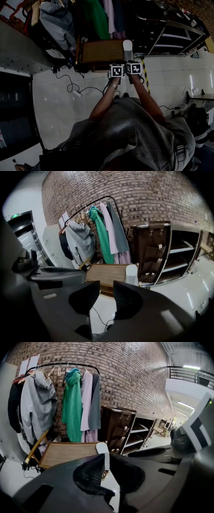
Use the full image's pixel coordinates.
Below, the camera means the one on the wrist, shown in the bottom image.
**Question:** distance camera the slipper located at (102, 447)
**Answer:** approx. 21.9 in

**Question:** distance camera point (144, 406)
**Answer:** approx. 56.0 in

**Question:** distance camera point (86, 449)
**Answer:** approx. 20.9 in

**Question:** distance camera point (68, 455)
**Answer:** approx. 16.2 in

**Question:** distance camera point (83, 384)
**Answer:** approx. 16.4 in

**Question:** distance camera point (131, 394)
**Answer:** approx. 41.5 in

